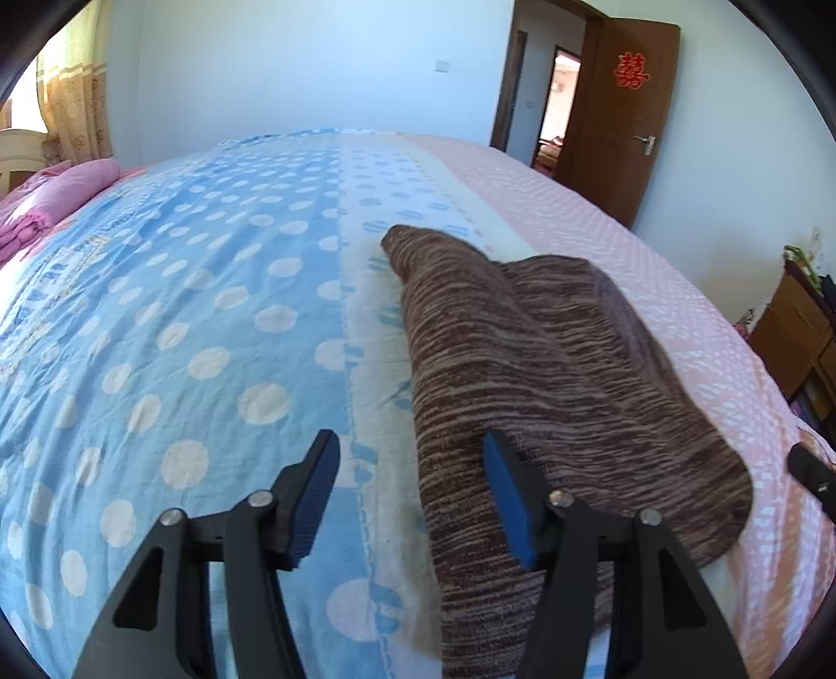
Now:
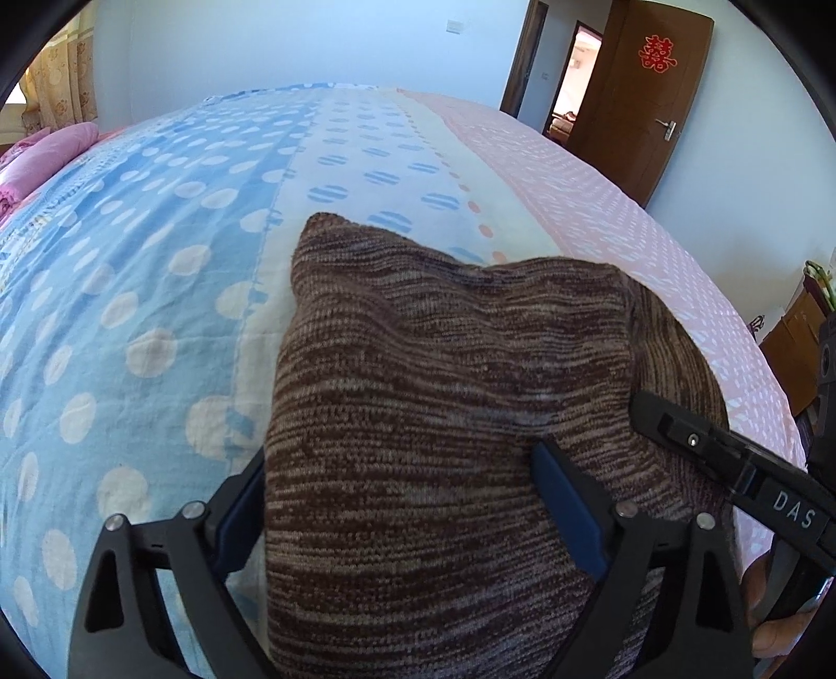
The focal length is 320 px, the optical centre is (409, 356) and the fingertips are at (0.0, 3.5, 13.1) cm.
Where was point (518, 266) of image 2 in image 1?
[522, 261]
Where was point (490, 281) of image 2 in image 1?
[507, 270]
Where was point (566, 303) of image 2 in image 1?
[555, 279]
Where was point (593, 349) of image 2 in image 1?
[577, 301]
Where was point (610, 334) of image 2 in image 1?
[585, 295]
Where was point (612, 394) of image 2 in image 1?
[593, 325]
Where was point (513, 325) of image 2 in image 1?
[522, 291]
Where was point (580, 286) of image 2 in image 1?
[564, 270]
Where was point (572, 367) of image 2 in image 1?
[565, 311]
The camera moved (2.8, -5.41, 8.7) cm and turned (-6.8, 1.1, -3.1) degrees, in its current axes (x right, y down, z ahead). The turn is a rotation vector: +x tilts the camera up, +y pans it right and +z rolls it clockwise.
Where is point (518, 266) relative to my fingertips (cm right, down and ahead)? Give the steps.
Match in image 1: (522, 261)
Lens distortion: too large to triangulate
Estimated depth ≈ 14.6 cm
Right of the camera ≈ 5.3 cm
Down from the camera ≈ -4.4 cm
Offset = (right, down, depth) - fingertips = (5.3, -4.4, 14.6) - (0.0, 3.5, 13.1) = (5.3, -7.9, 1.5) cm
Would the fingertips close on that exact spot? no
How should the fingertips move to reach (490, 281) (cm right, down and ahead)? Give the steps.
Match in image 1: (507, 270)
Lens distortion: small
With the camera's turn undone = (507, 270) rotated by (6.8, -1.1, 3.1) degrees = (510, 234)
Parallax in y = 234 - 281 = -47 px
Pixels from centre = 234 - 356 = -122 px
Depth = (focal length · move down - pixels from centre · move ahead) / parallax = (320 · (-5.41) - (-122) · 8.7) / (-47) = (-1731.2 - (-1061.4)) / (-47) = -669.8 / (-47) = 14.3 cm
Right of the camera ≈ 3.8 cm
Down from the camera ≈ -3.5 cm
Offset = (right, down, depth) - fingertips = (3.8, -3.5, 14.3) - (0.0, 3.5, 13.1) = (3.8, -7.0, 1.2) cm
Would the fingertips close on that exact spot? no
